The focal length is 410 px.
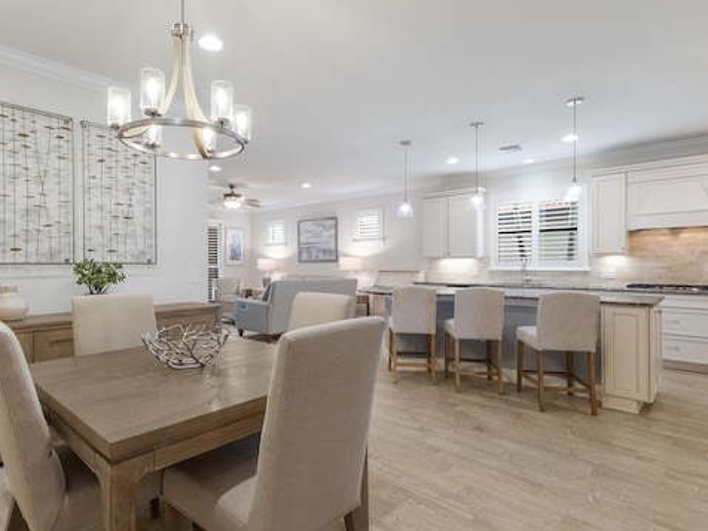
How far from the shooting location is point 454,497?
7.25ft

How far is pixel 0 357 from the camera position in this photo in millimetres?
1047

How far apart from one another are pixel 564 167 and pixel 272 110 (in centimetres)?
424

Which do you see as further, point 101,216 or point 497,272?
point 497,272

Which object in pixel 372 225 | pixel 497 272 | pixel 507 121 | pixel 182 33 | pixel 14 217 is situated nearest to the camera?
pixel 182 33

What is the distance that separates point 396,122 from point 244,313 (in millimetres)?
3590

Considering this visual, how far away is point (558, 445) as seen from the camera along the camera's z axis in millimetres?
2891

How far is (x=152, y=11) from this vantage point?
91.0 inches

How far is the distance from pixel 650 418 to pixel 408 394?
6.10 feet

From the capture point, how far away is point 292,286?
6.05 metres

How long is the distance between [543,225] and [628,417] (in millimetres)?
3262

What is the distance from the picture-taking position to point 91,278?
285cm

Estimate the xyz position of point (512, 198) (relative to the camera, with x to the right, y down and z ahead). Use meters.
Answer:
(2.34, -1.00, 6.42)

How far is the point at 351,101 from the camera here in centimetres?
375

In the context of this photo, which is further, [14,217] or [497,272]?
[497,272]

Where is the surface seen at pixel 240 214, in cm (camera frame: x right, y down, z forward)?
(-279, -122, 975)

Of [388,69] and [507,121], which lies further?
[507,121]

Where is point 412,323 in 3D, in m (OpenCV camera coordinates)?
(0.56, 0.58, 4.17)

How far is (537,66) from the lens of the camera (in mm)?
3186

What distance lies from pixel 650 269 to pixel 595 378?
2.44m

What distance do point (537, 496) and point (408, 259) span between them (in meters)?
5.47

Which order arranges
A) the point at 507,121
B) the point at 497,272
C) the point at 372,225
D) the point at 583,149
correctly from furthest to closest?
the point at 372,225 → the point at 497,272 → the point at 583,149 → the point at 507,121

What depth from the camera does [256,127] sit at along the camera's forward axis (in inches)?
171
